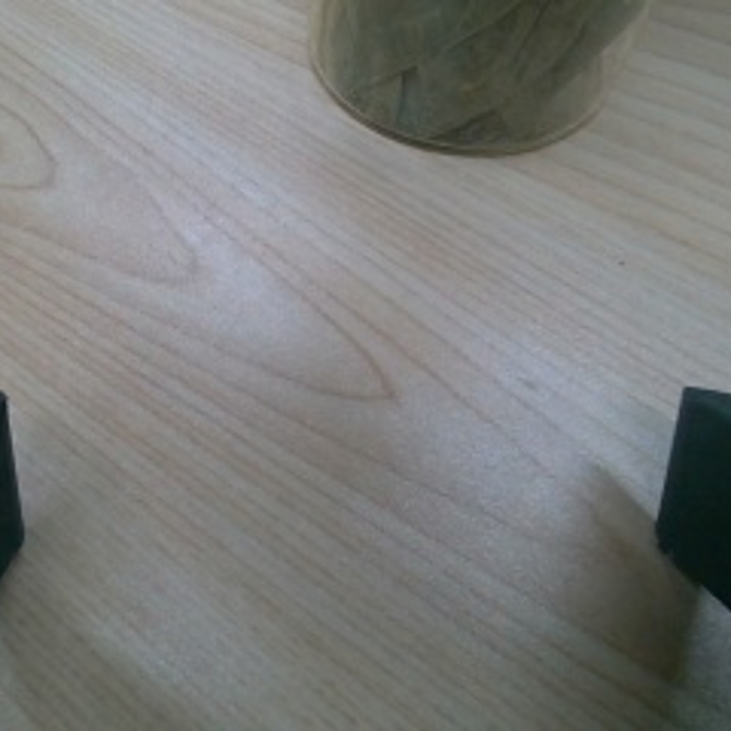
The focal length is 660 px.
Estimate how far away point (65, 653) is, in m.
0.088
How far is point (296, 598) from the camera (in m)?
0.092
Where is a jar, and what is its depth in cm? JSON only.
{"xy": [476, 77], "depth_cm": 11.5}
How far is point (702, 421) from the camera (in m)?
0.076
